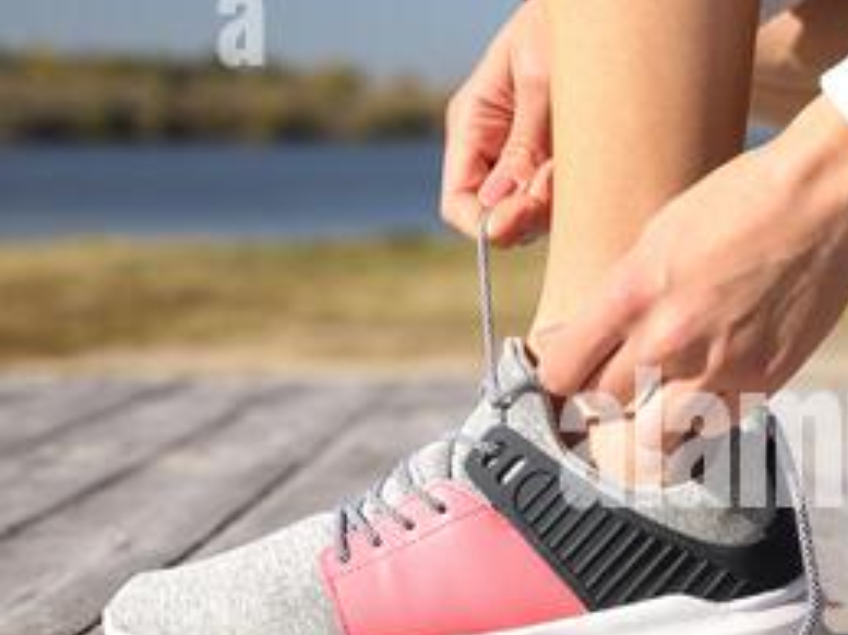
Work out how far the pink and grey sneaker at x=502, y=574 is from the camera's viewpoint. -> The distance from the camera to the pink and grey sneaker at x=502, y=574 is 109.5 cm.
